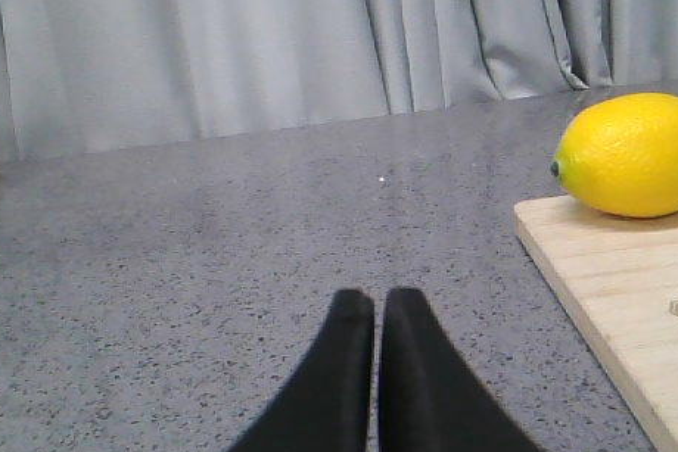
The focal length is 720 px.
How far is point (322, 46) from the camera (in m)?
0.73
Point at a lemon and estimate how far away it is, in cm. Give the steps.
Position in the image: (641, 155)
Edges: (638, 93), (638, 217)
Size in pixels = 217 − 93 = 124 px
Physical size ≈ 6.4 cm
Distance = focal length × physical size / size in pixels = 720 × 6.4 / 124 = 37.2 cm
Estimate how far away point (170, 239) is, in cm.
49.6
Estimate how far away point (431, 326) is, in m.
0.10
